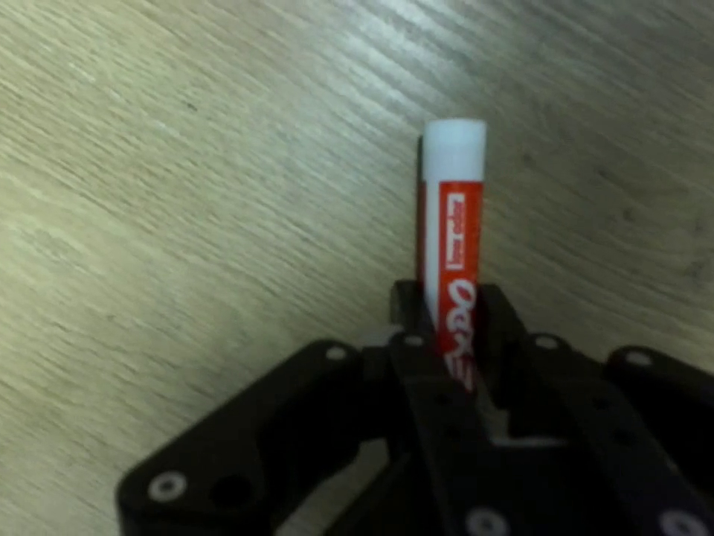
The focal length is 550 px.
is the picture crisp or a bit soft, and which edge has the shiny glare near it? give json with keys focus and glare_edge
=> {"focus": "a bit soft", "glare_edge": "top"}
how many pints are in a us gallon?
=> there are 8 pints in a us gallon.
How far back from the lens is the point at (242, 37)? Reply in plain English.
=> 17.1 cm, roughly.
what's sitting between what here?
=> the marker between the gripper fingers
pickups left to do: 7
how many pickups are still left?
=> there are 7 pickups left.
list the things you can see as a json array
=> ["red and white marker", "black gripper", "wood grain surface"]
